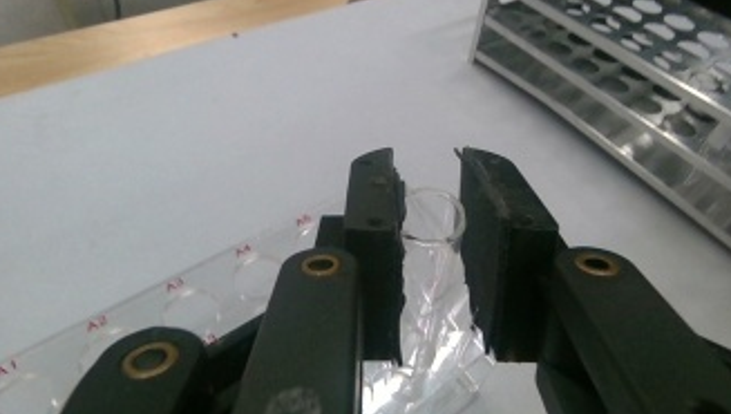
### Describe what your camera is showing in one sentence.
Two black gripper jaws are positioned around the rim of a clear tube, above a white surface with a clear plastic plate with red labels and a shiny metal rack full of round holes.

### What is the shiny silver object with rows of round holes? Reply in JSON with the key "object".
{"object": "metal test tube rack"}

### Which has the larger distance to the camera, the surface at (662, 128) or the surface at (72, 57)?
the surface at (72, 57)

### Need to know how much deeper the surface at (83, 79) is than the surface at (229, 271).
approximately 6.6 in

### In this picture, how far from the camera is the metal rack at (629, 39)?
approximately 11.1 in

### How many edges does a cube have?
A cube has twelve edges.

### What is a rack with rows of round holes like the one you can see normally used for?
Holding test tubes upright

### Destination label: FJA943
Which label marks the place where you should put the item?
FJA943

